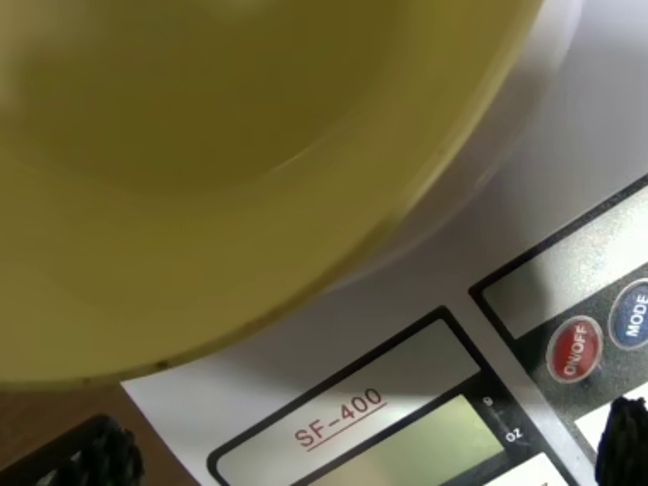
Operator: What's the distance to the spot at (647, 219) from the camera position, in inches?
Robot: The camera is 4.0 inches from the spot at (647, 219).
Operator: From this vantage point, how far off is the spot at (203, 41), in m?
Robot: About 0.100 metres from the camera.
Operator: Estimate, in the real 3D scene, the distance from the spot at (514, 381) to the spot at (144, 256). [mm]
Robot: Just about 79 millimetres.
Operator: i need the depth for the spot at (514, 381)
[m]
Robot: The depth is 0.114 metres.
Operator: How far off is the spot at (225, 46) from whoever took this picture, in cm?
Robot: It's 9.9 centimetres away.
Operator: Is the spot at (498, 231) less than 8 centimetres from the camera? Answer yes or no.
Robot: No
